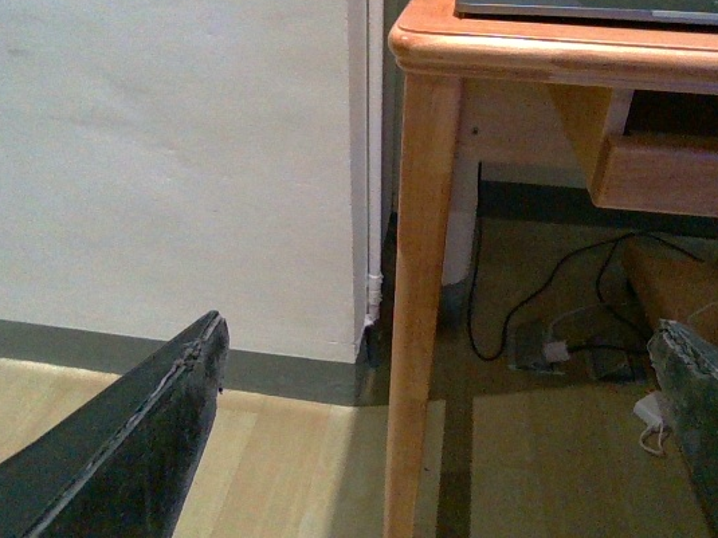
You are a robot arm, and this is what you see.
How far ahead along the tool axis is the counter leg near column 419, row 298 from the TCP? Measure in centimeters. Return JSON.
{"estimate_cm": 28.1}

